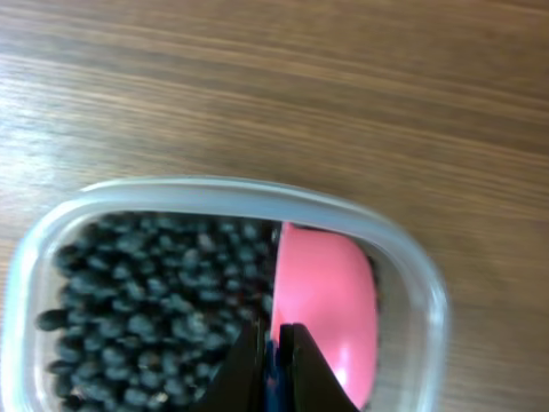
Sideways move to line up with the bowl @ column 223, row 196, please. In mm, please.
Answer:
19 mm left
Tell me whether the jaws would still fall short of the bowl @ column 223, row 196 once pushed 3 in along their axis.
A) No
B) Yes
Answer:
A) No
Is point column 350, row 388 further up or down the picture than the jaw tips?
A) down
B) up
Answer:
A) down
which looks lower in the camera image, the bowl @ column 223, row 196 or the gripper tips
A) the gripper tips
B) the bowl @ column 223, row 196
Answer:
A) the gripper tips
